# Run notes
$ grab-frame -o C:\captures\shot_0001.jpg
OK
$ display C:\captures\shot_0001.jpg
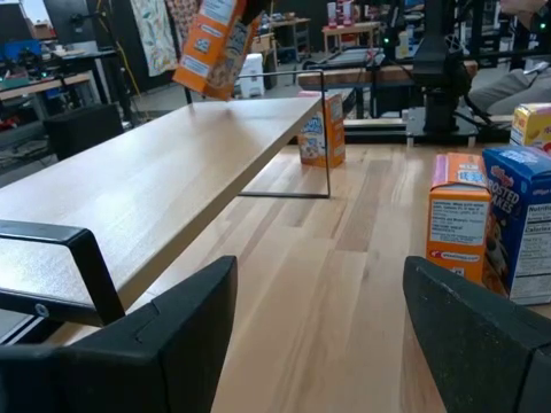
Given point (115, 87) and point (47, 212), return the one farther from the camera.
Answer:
Point (115, 87) lies farther out.
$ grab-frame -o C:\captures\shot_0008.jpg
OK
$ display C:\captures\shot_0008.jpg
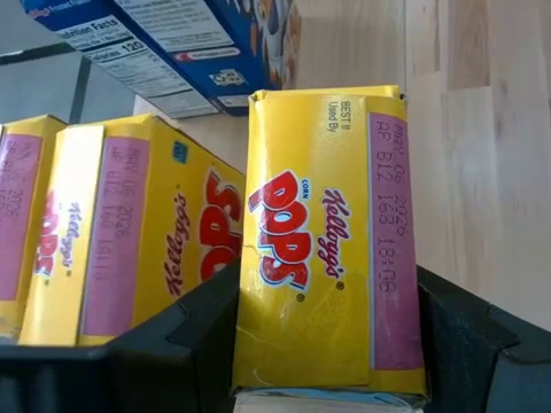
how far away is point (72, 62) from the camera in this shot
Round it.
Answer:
188 cm or so.
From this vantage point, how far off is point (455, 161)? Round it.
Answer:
Somewhere near 33 cm.
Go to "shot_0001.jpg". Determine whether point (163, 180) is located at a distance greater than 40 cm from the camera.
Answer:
no
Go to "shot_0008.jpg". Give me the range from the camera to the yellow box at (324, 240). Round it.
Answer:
The yellow box at (324, 240) sits about 8 cm away.
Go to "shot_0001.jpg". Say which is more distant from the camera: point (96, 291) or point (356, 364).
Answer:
My answer is point (356, 364).
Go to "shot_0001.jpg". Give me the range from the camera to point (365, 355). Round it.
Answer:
Depth: 29 cm.
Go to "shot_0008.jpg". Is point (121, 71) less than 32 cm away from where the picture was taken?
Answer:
yes
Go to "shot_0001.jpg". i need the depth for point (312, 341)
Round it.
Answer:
Approximately 31 cm.
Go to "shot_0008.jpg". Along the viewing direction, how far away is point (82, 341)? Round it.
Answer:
Point (82, 341) sits about 10 cm away.
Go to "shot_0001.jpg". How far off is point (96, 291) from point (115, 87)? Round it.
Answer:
416 cm
